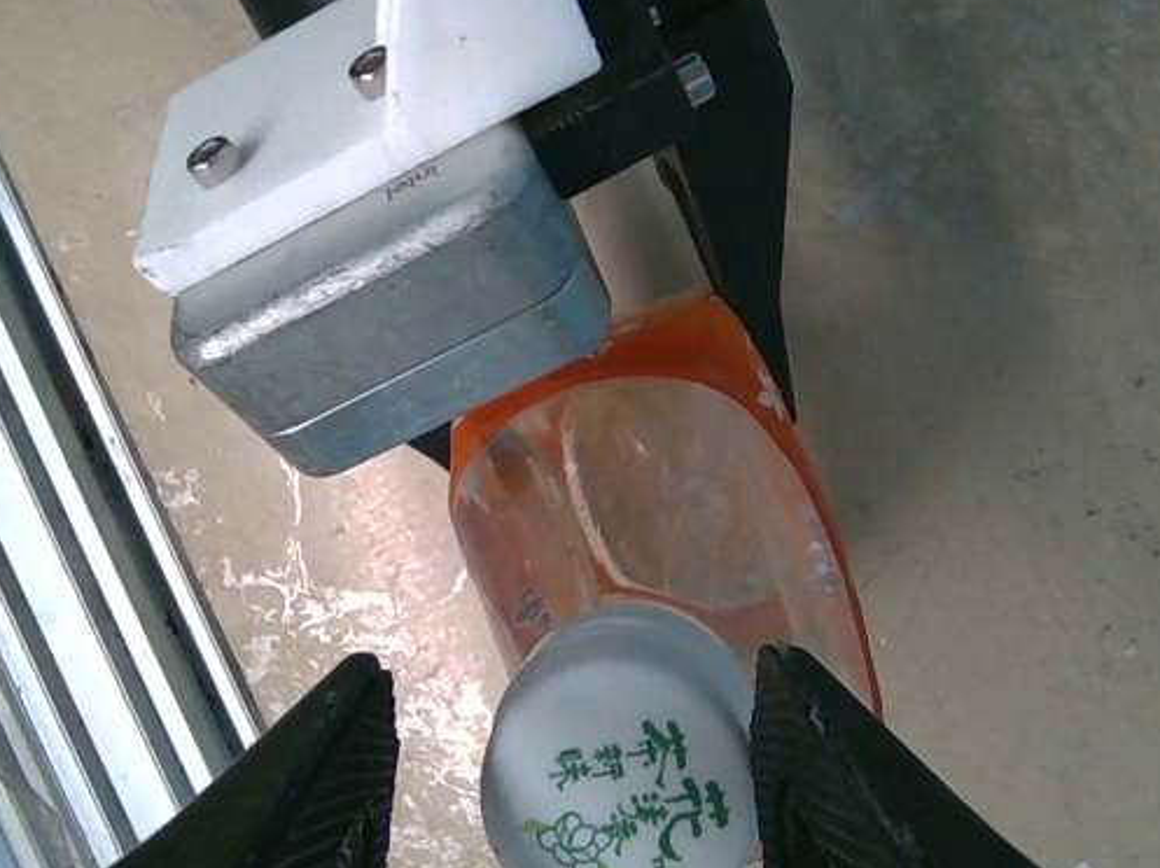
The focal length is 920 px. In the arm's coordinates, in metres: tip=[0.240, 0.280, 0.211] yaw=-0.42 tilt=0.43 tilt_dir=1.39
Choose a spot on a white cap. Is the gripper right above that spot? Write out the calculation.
White cap: at (619, 817)
Going straight down, the gripper lands at: (577, 686)
Offset right in the image ~ 0.004 m
Offset up in the image ~ -0.015 m
Image right, in the arm's axes = (cos(yaw), sin(yaw)) = (cos(-0.42), sin(-0.42)) = (0.913, -0.408)
Image up, in the arm's axes = (-sin(yaw), cos(yaw)) = (0.408, 0.913)
Move = offset right * image right + offset up * image up = 0.004 * (0.913, -0.408) + (-0.015) * (0.408, 0.913) = (-0.002, -0.015) m
Goal = tip + move = (0.240, 0.280) + (-0.002, -0.015) = (0.238, 0.265) m
Length of the move = sqrt((-0.002)**2 + (-0.015)**2) = 0.015 m
Lined up (within 0.02 m)? 0.015 < 0.02, so yes
